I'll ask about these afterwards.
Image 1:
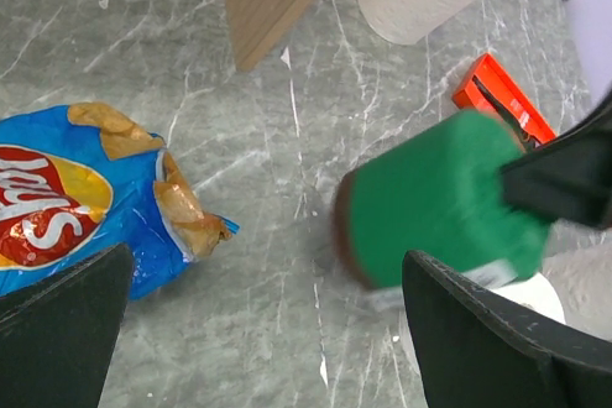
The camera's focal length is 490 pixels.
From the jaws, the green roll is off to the right as seen in the photo.
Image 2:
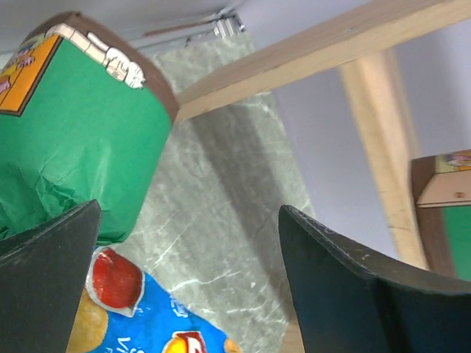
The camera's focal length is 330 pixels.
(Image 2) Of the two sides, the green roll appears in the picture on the left.
